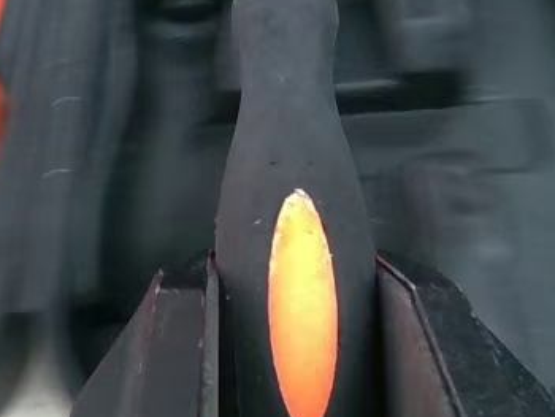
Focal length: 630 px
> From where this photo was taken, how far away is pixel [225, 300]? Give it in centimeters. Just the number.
7.8
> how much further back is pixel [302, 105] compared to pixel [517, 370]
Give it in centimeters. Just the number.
2.4
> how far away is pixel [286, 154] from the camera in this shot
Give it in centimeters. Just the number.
8.4
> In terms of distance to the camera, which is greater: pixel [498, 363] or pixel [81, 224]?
pixel [81, 224]
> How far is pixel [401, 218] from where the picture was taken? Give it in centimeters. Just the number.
12.5
